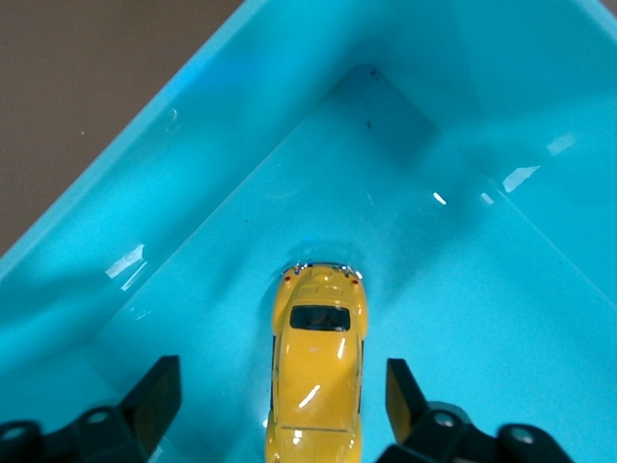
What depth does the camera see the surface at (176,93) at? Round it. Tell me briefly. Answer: 10 cm.
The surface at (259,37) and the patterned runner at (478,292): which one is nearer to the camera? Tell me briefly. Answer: No patterned runner in view, so I can't say.
